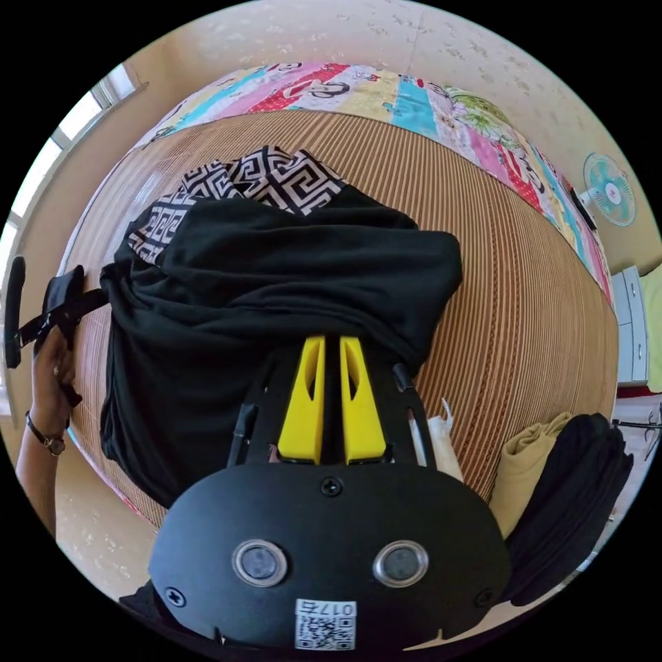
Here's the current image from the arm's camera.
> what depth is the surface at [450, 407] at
22.9 cm
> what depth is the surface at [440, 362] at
23.4 cm
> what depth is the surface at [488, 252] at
25.2 cm
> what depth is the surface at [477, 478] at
21.2 cm
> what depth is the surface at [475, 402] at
22.9 cm
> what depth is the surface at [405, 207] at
25.3 cm
